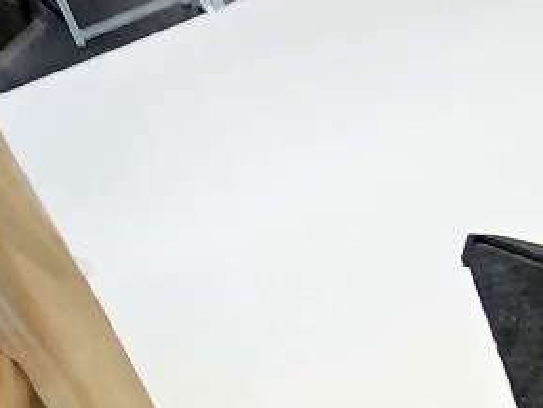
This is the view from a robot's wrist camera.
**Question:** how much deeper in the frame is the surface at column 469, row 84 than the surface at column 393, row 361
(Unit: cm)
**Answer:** about 14.9 centimetres

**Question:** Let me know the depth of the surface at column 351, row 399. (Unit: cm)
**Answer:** about 25.9 centimetres

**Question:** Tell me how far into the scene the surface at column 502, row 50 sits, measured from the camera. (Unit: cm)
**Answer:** about 44.1 centimetres

